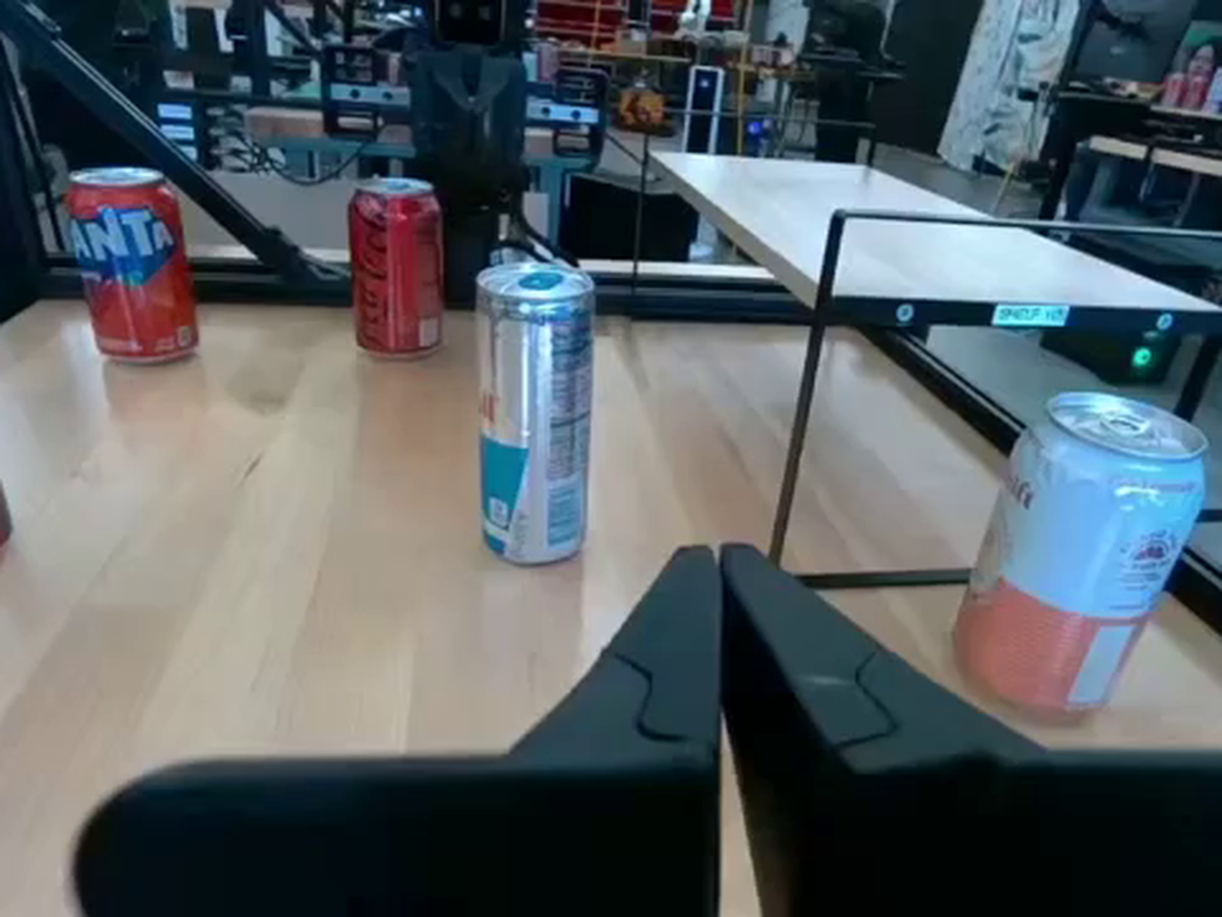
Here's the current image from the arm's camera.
**How long is the pale can @ (1098, 505) at its longest point, in cm? Roughly is fine.**
Approx. 13 cm.

**For this image, determine the depth of the black frame rail @ (838, 309). Answer in cm. Roughly is fine.**
Approx. 34 cm.

